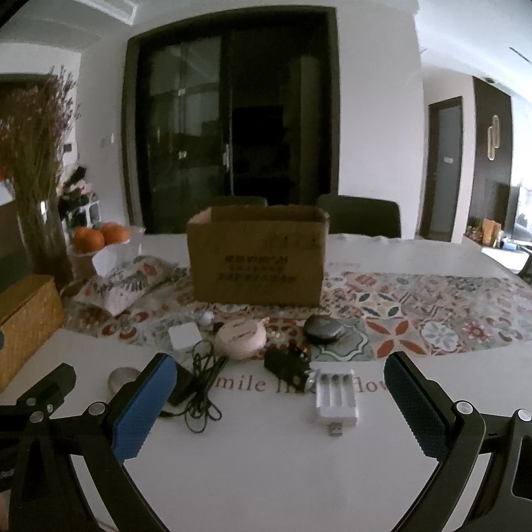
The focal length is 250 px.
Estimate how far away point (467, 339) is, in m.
0.340
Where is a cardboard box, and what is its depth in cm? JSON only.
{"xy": [249, 253], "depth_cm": 39.9}
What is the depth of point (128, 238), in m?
0.585
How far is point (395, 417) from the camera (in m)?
0.236
